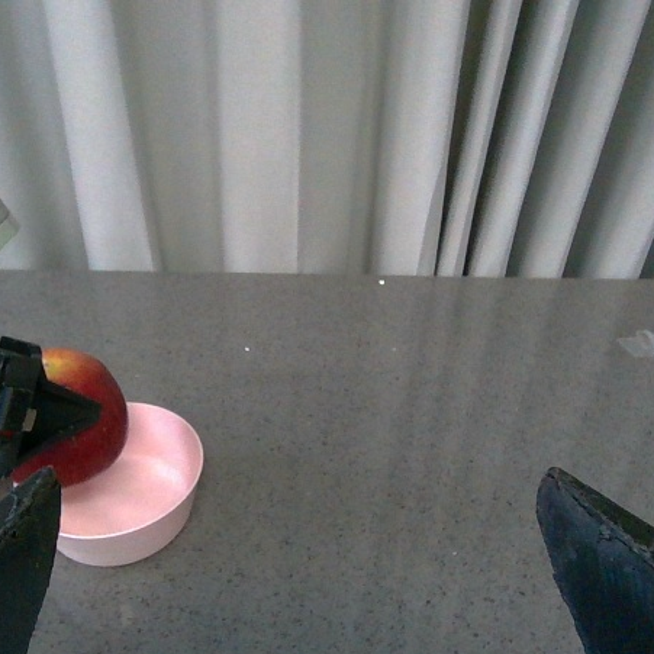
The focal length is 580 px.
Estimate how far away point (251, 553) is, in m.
0.371
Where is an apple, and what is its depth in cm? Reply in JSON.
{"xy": [79, 457], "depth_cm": 34.8}
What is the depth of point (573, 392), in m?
0.518
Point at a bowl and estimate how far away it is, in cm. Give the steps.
Location: (121, 515)
Endpoints: (83, 563), (187, 423)
Size in the image = √((187 − 83)² + (563 − 423)²) = 174 px
Real size ≈ 11.5 cm
Distance from the camera = focal length × real size / size in the image = 580 × 11.5 / 174 = 38.3 cm
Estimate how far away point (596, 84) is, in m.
0.563
